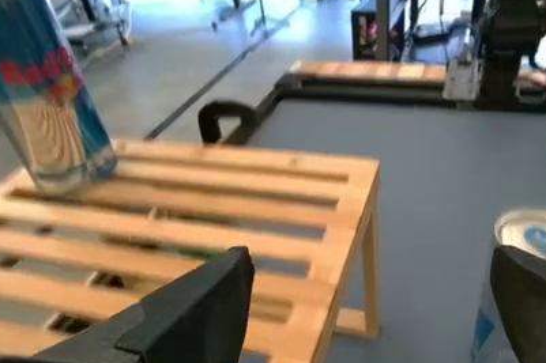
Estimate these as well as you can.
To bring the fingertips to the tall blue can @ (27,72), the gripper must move 18.1 cm to the left, 3.5 cm up and 15.6 cm forward.
